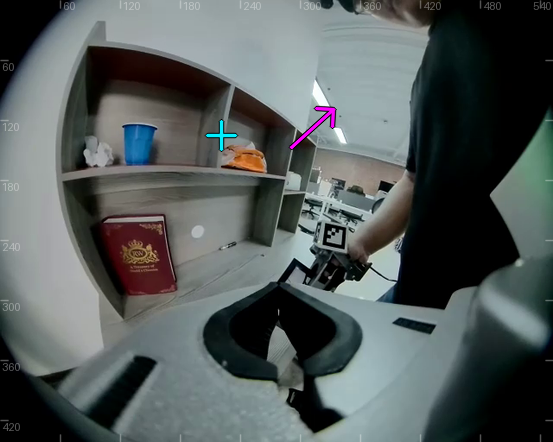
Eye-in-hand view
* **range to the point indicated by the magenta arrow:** 253.2 centimetres
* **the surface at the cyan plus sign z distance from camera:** 25.3 centimetres
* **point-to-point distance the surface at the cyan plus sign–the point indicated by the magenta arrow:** 379.4 centimetres
